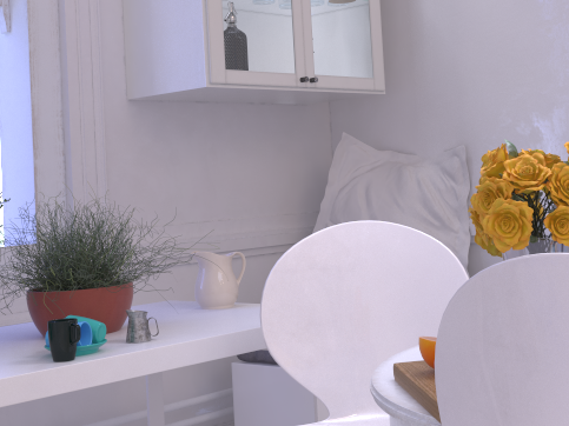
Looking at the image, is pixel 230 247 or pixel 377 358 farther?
pixel 230 247

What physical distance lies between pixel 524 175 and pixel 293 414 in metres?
1.81

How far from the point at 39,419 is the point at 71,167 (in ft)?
2.40

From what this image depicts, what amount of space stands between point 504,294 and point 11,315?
2.27 meters

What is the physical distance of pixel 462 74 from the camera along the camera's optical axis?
11.7ft

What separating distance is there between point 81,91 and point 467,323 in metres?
2.34

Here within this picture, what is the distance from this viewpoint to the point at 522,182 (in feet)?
5.03

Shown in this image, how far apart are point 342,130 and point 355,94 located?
380 mm

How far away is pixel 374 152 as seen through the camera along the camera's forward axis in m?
3.81

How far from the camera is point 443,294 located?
2181mm

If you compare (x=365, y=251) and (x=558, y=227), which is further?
(x=365, y=251)

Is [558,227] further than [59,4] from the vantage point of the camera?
No

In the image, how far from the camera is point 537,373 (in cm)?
102

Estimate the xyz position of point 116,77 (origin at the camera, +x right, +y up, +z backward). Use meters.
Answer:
(-0.53, 0.43, -3.35)

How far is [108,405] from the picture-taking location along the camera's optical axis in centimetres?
331

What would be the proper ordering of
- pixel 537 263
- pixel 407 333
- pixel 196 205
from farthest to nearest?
pixel 196 205, pixel 407 333, pixel 537 263

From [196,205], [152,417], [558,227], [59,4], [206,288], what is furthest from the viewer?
[196,205]

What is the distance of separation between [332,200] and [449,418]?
2.58 metres

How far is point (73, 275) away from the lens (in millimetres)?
2428

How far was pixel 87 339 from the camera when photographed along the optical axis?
217 centimetres

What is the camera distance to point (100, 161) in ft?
10.8

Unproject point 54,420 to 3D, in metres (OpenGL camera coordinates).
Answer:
(-0.66, -0.60, -3.18)

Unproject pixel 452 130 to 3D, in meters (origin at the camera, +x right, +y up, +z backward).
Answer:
(0.59, 0.29, -3.62)
